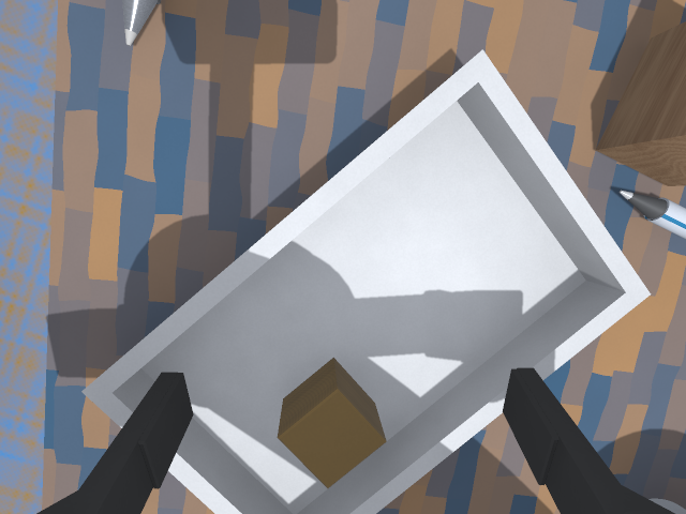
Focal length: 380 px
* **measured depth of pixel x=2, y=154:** 0.135 meters.
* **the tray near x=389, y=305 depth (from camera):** 0.152 meters.
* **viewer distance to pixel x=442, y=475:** 0.169 meters.
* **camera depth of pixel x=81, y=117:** 0.135 meters.
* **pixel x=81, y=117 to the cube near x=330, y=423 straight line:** 0.139 meters.
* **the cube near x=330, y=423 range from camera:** 0.128 meters.
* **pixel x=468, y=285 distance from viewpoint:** 0.153 meters.
